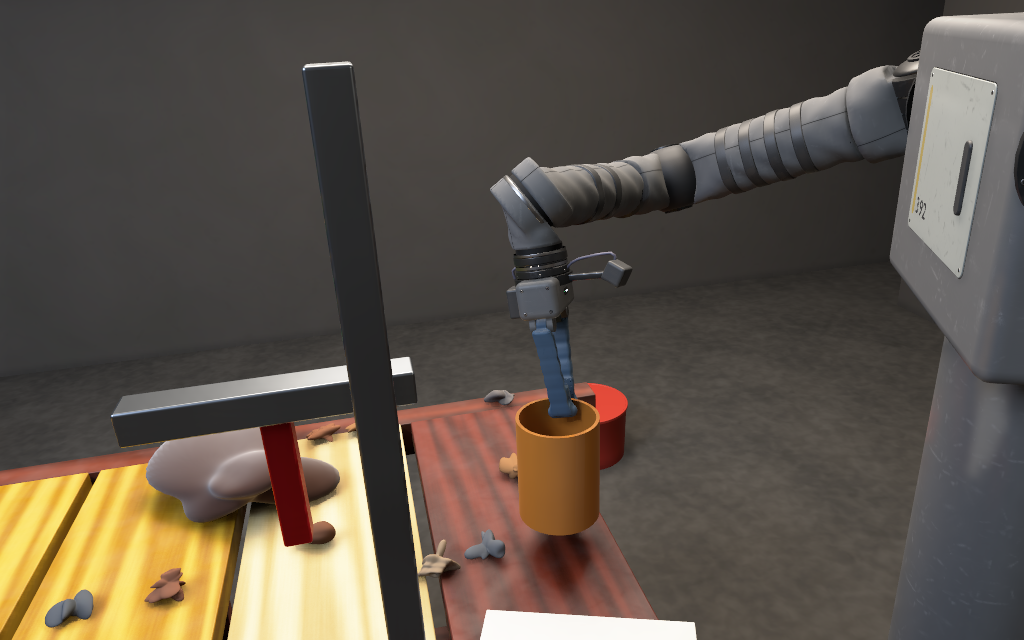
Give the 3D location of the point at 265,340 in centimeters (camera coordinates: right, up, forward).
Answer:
(-113.3, -9.4, 338.5)

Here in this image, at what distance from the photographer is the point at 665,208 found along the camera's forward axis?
3.565ft

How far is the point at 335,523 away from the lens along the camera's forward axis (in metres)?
0.971

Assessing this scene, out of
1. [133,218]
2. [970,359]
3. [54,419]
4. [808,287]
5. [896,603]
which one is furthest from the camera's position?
[808,287]

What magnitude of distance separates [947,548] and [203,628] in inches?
31.58

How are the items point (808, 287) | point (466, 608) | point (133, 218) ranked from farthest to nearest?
point (808, 287), point (133, 218), point (466, 608)

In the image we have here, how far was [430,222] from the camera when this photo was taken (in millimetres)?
3354

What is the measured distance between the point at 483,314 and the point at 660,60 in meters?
1.422

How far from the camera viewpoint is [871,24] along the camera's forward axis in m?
3.473

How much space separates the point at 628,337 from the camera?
323.2cm

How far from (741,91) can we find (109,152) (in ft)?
9.083

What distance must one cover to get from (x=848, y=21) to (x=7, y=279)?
12.743 ft

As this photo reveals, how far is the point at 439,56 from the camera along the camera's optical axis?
3.104 metres

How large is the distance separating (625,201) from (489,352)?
2.219 metres

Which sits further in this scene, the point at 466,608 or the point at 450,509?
the point at 450,509

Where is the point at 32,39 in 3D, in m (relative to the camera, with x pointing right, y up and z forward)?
(-1.802, 1.054, 2.767)

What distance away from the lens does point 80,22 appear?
278.1 centimetres

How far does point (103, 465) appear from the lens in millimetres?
1133

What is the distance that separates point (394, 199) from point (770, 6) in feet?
6.274

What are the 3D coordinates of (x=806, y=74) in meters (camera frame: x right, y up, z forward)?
(1.397, 1.165, 3.493)

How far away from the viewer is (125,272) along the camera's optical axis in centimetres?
314.3

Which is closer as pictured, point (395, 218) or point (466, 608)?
point (466, 608)

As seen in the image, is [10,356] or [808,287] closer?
[10,356]
